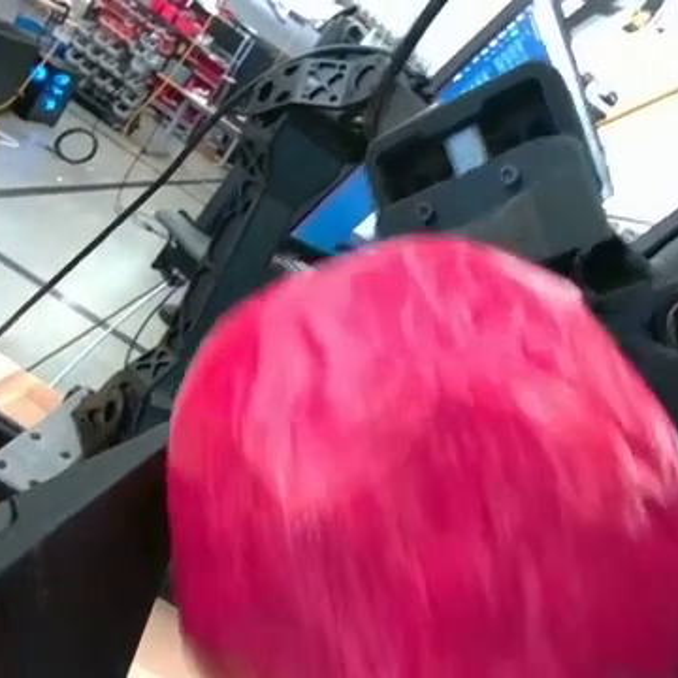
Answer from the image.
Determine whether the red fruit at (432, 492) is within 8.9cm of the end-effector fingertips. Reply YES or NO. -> YES
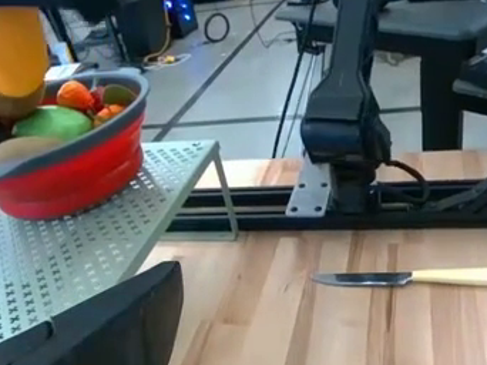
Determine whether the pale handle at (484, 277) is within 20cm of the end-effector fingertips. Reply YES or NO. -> NO
